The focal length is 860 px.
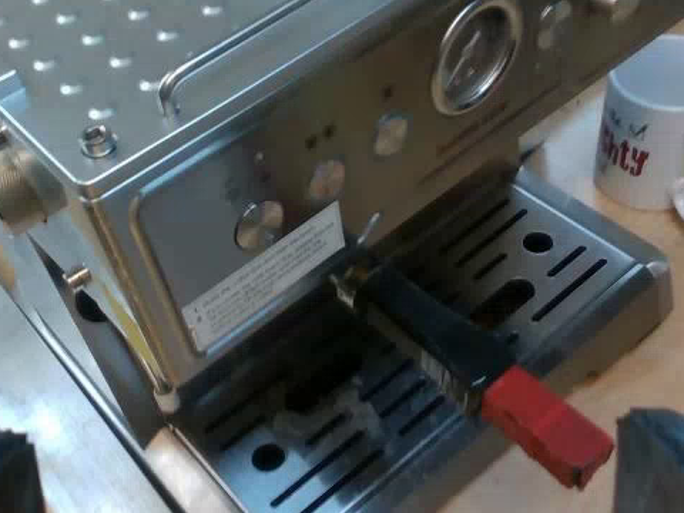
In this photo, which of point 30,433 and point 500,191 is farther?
point 500,191

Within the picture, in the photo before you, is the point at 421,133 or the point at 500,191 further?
the point at 500,191

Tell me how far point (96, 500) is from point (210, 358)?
0.213m

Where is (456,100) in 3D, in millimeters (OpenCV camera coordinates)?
(43, -58, 328)

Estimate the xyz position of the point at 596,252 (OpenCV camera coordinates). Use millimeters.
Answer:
(158, -2, 547)

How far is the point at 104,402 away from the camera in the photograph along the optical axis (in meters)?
0.518

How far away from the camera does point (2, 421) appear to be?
51.9 cm

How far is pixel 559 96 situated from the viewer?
1.230 ft

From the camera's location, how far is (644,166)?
2.012ft

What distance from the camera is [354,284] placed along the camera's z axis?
37.1cm

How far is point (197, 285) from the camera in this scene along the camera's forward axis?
0.935ft

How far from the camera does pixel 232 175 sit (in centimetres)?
26.8

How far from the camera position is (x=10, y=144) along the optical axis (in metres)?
0.280

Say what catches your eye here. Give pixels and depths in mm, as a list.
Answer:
- grey metal rail (0, 354): 553 mm
- drip tray (584, 261): 542 mm
- espresso machine (271, 83): 261 mm

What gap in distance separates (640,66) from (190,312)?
17.84 inches

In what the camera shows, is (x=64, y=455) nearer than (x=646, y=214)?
Yes

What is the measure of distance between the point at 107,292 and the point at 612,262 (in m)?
0.344

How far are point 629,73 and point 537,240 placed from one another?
5.93 inches
